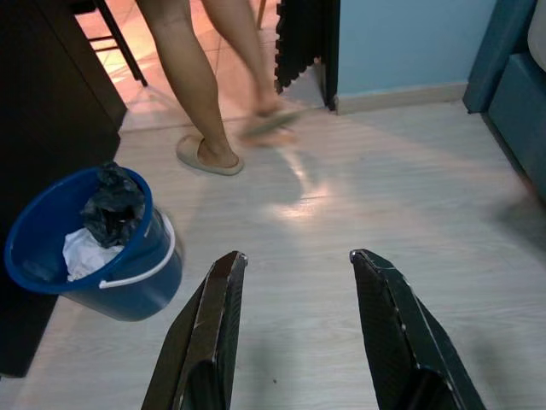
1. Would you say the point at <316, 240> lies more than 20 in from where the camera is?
Yes
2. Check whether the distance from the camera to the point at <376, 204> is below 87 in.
Yes
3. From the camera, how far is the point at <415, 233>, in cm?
It's about 89.3 cm away.
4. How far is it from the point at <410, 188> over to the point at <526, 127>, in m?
It comes to 0.308 m.
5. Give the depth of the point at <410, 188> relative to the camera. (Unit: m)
About 0.969 m from the camera.
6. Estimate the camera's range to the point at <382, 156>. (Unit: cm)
Maybe 104.8 cm.
